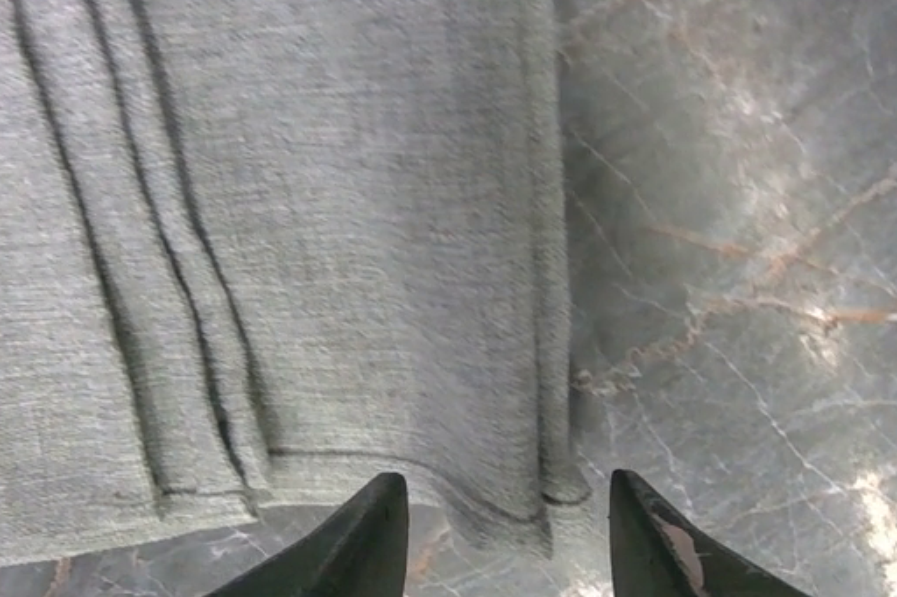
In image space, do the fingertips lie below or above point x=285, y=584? Above.
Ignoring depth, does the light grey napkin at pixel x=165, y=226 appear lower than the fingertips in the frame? No.
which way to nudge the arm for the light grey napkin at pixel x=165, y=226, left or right Left.
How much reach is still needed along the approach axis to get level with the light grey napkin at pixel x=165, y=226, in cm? 3.9 centimeters.
